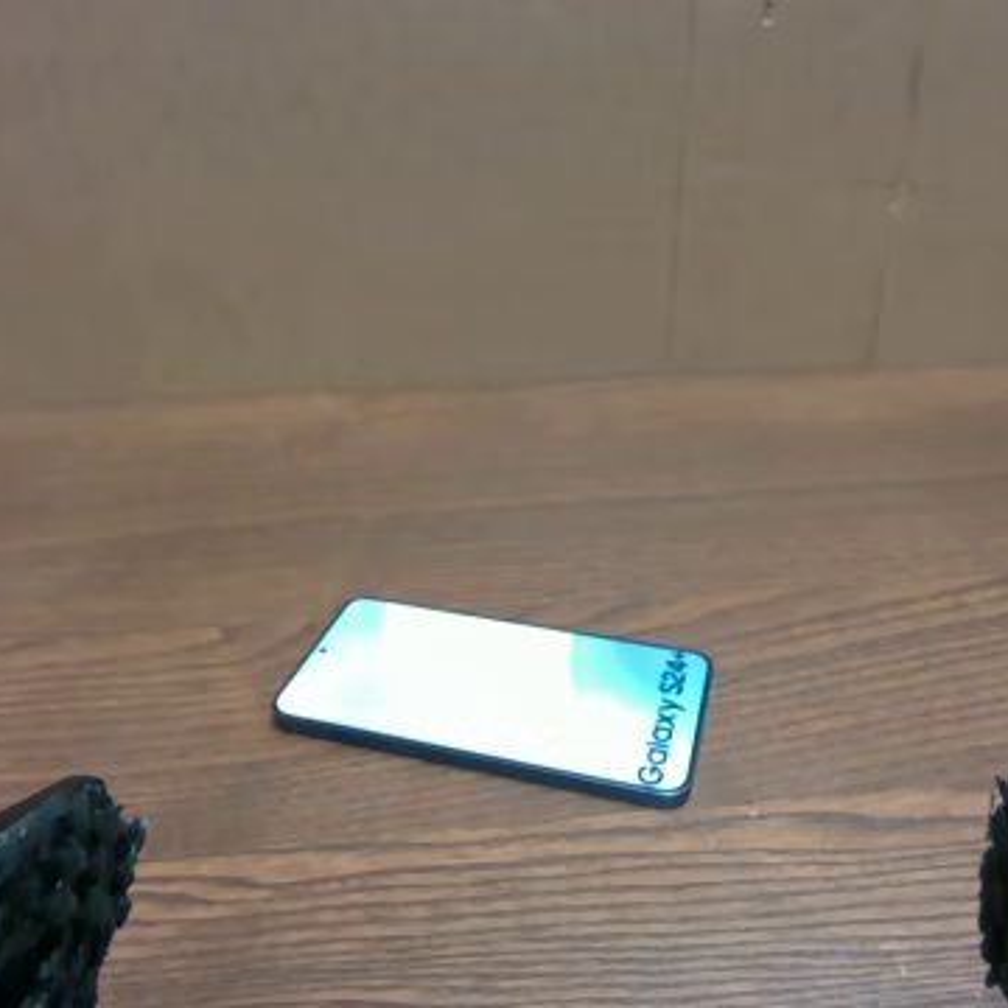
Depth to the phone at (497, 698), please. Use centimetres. 34.3 cm.
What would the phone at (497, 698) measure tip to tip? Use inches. 6.3 in.
